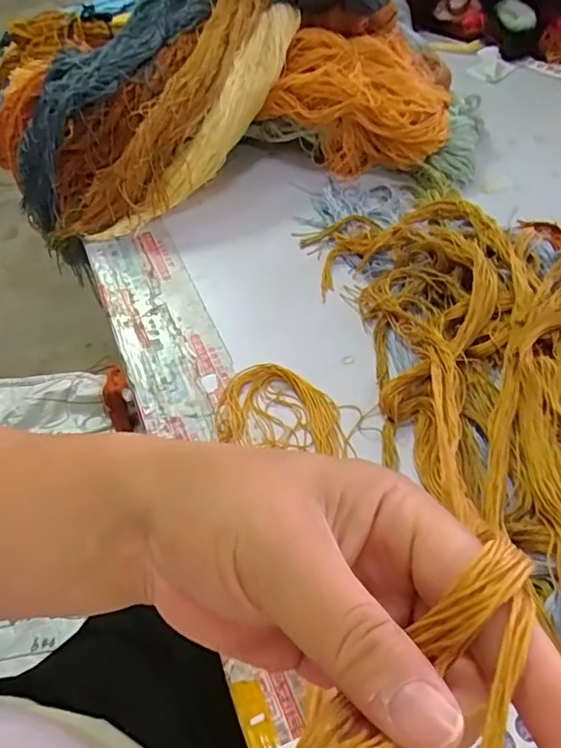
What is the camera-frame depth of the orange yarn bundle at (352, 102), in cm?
60.4
